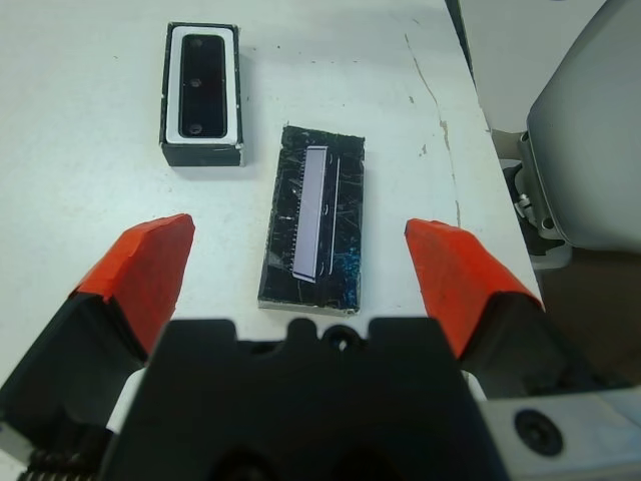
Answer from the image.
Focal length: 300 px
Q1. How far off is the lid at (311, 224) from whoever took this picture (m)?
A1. approx. 0.167 meters

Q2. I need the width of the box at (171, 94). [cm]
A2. approx. 4.8 centimeters

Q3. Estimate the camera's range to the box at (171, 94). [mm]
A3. approx. 187 millimeters

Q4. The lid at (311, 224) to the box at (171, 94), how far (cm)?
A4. approx. 12.1 centimeters

